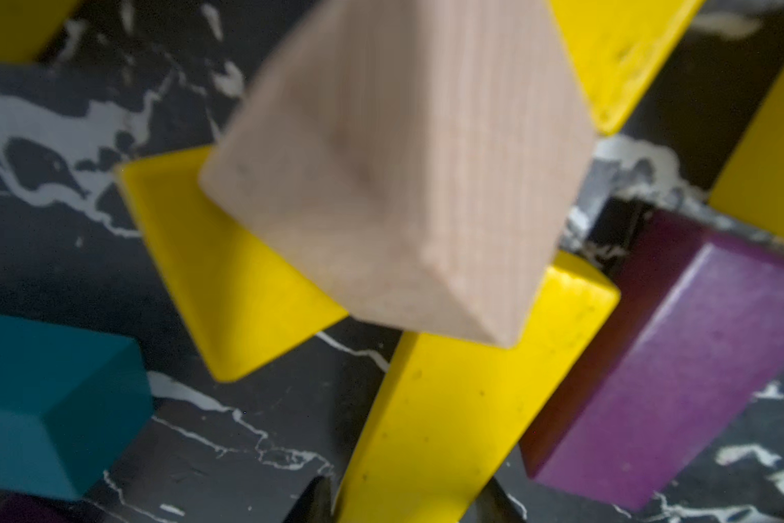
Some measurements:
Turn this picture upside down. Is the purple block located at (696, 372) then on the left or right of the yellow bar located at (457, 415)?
left
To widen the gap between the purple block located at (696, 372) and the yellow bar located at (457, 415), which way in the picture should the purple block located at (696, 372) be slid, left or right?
right
